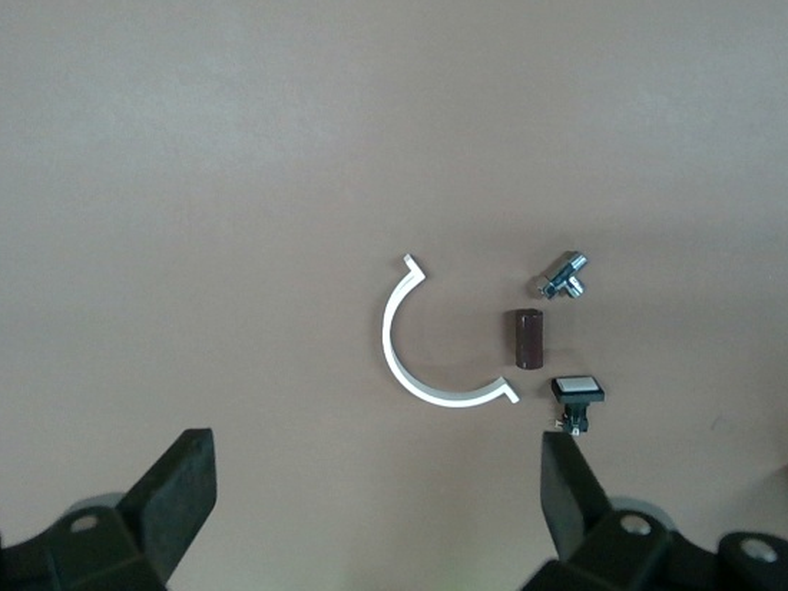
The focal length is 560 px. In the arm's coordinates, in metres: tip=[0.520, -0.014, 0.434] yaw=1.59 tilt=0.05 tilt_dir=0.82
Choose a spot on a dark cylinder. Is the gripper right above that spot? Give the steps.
Dark cylinder: at (527, 317)
Where the gripper would land: (389, 262)
Error right in the picture ≈ 0.145 m
Error up in the picture ≈ -0.061 m
Picture right, in the arm's axes = (cos(yaw), sin(yaw)) = (cos(1.59), sin(1.59)) = (-0.019, 1.000)
Picture up, in the arm's axes = (-sin(yaw), cos(yaw)) = (-1.000, -0.019)
Move = error right · picture right + error up · picture up = 0.145 · (-0.019, 1.000) + (-0.061) · (-1.000, -0.019) = (0.058, 0.146) m
New position = tip + move = (0.520, -0.014) + (0.058, 0.146) = (0.578, 0.132) m
Distance to move = √(0.058² + 0.146²) = 0.157 m
Lined up (within 0.02 m)? 0.157 ≥ 0.02, so no
